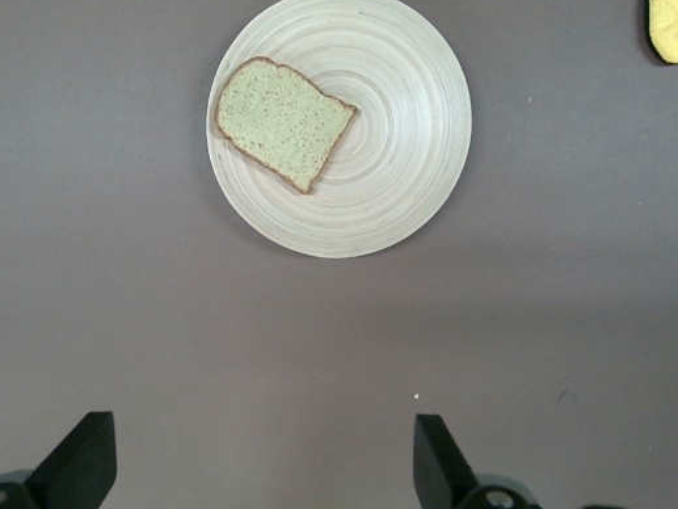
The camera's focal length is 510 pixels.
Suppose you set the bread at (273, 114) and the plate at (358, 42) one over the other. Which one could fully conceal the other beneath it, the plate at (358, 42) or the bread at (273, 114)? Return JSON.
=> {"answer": "the plate"}
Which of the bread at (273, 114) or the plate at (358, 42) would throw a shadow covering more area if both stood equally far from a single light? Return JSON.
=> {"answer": "the plate"}
